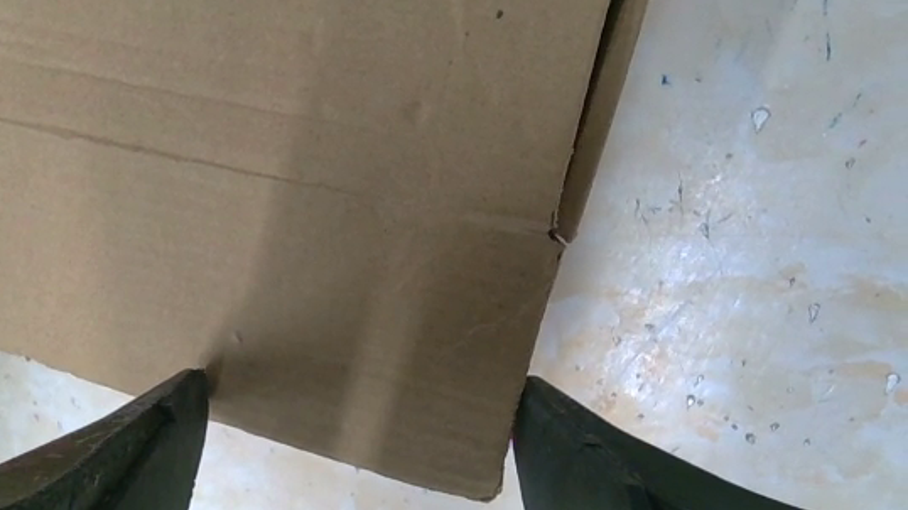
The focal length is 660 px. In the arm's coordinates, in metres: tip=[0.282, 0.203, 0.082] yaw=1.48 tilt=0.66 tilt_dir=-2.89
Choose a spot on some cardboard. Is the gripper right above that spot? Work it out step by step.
Cardboard: pixel (152, 135)
Where the gripper would land: (352, 391)
Gap right in the picture ≈ -0.045 m
Gap up in the picture ≈ 0.056 m
Picture right, in the arm's axes = (cos(yaw), sin(yaw)) = (cos(1.48), sin(1.48)) = (0.091, 0.996)
Picture up, in the arm's axes = (-sin(yaw), cos(yaw)) = (-0.996, 0.091)
Move = gap right * picture right + gap up * picture up = -0.045 * (0.091, 0.996) + 0.056 * (-0.996, 0.091) = (-0.060, -0.040) m
Goal = tip + move = (0.282, 0.203) + (-0.060, -0.040) = (0.222, 0.163) m
Length of the move = sqrt((-0.060)^2 + (-0.040)^2) = 0.072 m
Lined up (within 0.02 m)? 0.072 >= 0.02, so no
